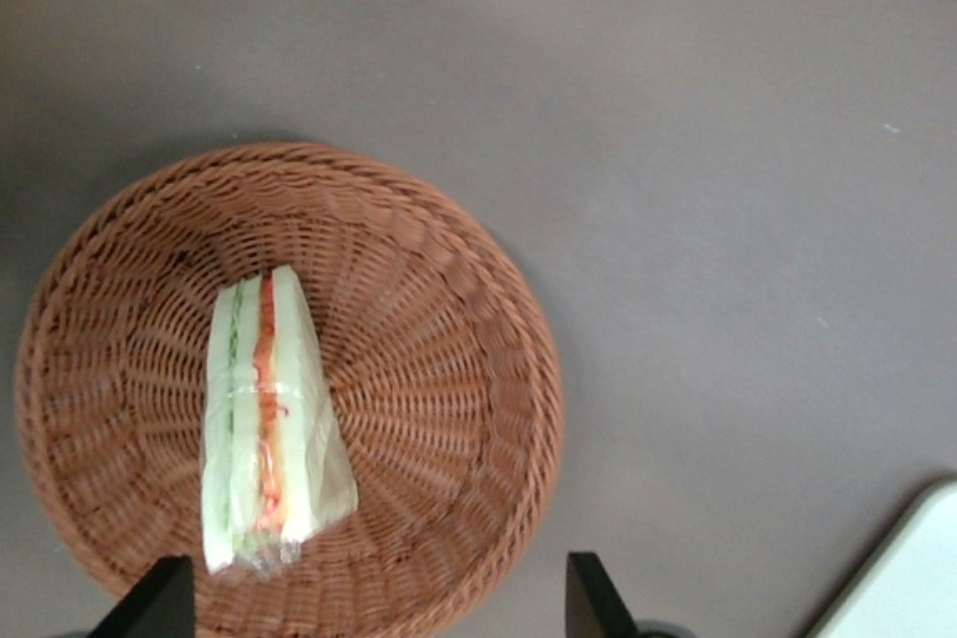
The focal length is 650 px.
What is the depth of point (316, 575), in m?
0.400
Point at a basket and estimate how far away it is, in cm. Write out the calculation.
Location: (438, 349)
Edge pixels: (56, 259), (527, 543)
Span in pixels = √((527 − 56)² + (543 − 259)²) = 550 px
Real span ≈ 28.9 cm
Depth = focal length × real span ÷ span in pixels = 650 × 28.9 ÷ 550 = 34.2 cm
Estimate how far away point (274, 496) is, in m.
0.285
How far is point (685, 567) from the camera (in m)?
0.426
